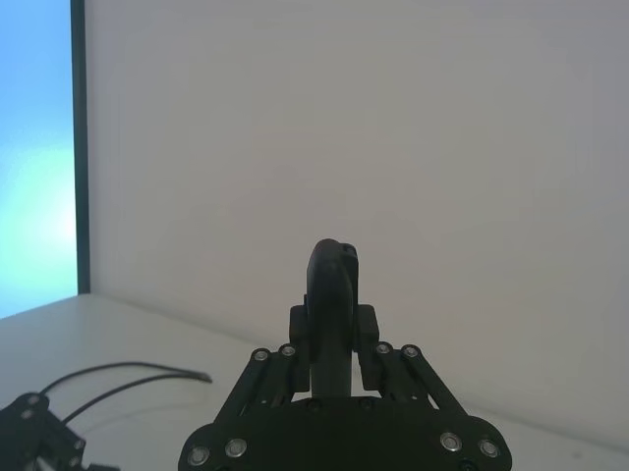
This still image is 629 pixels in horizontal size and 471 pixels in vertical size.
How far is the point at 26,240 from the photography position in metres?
0.880

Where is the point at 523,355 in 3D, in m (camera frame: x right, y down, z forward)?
(0.286, 0.163, 0.521)

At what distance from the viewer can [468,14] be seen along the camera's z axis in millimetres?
469

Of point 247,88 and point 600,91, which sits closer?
point 600,91

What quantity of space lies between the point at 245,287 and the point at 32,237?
553 mm

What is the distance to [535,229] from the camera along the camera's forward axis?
48.8cm

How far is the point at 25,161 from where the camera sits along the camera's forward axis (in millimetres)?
820

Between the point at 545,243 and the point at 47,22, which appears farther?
the point at 47,22

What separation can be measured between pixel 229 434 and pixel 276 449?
14 millimetres

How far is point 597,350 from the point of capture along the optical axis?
19.13 inches

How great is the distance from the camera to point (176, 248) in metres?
0.737

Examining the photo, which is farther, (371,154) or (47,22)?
(47,22)

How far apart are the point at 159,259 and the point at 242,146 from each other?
297mm

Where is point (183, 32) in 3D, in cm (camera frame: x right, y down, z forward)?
(-21.4, -33.7, 63.7)

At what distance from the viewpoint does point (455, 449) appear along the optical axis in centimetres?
9.8

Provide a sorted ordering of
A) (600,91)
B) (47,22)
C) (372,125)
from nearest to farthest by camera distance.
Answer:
(600,91), (372,125), (47,22)

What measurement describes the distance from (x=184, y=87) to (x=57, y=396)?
1.628ft

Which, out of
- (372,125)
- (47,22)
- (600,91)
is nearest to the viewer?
(600,91)

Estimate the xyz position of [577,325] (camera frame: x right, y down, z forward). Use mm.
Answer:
(338, 114, 489)

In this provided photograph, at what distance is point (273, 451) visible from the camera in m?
0.098

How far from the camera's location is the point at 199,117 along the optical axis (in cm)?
65.7

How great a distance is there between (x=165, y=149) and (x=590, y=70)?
0.638 m

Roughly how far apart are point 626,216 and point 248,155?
0.517 m
